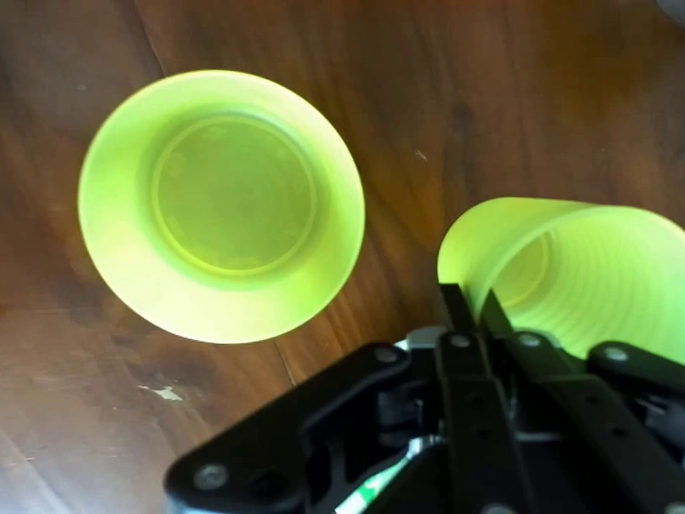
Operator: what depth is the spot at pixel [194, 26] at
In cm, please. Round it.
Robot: 25 cm.
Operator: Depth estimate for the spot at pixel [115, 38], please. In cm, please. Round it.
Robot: 25 cm.
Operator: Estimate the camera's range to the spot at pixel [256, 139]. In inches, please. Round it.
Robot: 10 in.
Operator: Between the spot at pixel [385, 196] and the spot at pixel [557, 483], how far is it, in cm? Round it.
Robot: 21 cm.
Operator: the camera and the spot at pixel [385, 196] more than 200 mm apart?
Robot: Yes.
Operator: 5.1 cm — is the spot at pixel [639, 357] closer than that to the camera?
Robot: No.
